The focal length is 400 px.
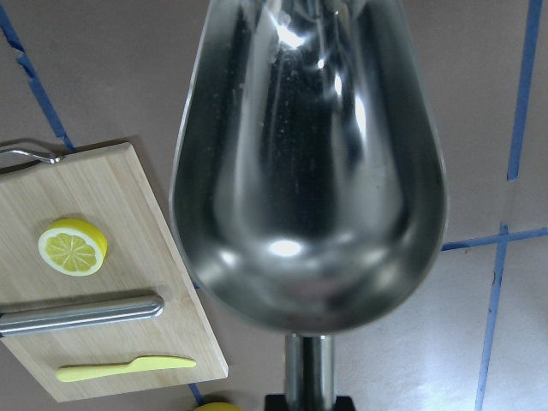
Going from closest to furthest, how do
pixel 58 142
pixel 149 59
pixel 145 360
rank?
1. pixel 149 59
2. pixel 58 142
3. pixel 145 360

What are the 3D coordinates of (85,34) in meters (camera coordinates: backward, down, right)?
(-0.302, -0.130, -0.145)

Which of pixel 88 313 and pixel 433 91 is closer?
pixel 433 91

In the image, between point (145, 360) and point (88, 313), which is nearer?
point (88, 313)

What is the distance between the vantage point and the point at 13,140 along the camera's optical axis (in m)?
0.35

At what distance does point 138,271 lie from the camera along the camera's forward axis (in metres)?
0.41

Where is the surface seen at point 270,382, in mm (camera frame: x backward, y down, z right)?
(-543, 244, -7)

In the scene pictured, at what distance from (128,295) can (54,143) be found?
0.18 metres

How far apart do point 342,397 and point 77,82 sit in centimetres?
31.0

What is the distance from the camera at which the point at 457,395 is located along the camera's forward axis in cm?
56.9

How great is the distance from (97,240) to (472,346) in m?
0.47

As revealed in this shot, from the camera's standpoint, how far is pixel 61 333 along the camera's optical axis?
1.495 ft

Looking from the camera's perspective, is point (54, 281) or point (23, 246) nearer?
point (23, 246)

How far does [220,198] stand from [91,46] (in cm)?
23.0

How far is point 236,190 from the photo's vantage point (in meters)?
0.15

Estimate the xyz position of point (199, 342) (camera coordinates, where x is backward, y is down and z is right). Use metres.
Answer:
(-0.472, 0.164, -0.089)

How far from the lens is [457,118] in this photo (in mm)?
343

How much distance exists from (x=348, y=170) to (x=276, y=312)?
0.06 metres

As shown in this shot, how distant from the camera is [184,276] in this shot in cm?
42.2

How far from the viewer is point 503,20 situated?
302 millimetres

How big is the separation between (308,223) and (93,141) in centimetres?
27.1

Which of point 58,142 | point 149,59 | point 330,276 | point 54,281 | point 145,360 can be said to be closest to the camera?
point 330,276

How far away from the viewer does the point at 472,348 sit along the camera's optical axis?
1.683 feet
